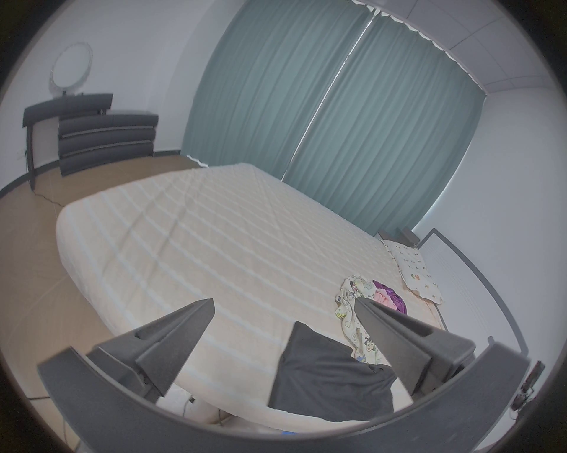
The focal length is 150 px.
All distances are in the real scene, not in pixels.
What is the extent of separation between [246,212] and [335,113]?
142.6 cm

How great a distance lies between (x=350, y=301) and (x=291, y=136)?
163.2 cm

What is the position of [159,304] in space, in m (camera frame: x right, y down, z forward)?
(-0.275, 0.174, 0.263)

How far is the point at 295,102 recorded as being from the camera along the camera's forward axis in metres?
1.36

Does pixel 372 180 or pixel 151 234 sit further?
pixel 372 180

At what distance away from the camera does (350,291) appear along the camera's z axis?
0.53 metres

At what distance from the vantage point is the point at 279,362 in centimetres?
27.6

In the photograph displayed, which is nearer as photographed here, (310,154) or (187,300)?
(187,300)

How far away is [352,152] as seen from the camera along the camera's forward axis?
4.686 ft

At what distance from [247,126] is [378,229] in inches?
79.79

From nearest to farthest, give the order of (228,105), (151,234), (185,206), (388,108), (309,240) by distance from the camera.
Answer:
(151,234) < (185,206) < (309,240) < (388,108) < (228,105)

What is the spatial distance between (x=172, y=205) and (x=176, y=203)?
0.03 m

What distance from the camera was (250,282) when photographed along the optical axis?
17.17 inches

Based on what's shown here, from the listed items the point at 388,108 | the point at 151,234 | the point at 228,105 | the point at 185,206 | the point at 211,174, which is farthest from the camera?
the point at 228,105

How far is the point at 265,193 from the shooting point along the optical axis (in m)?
1.00

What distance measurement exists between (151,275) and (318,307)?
494 mm

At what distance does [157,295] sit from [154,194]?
43.4cm

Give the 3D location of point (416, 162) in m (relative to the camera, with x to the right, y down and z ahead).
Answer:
(1.446, -0.695, 1.247)

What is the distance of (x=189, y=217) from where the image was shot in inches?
20.37

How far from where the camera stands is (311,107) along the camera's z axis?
134.0 cm

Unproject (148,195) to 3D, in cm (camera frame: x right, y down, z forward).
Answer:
(-52.8, -12.0, 48.2)

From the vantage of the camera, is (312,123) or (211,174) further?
(312,123)

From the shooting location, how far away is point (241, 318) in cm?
33.8
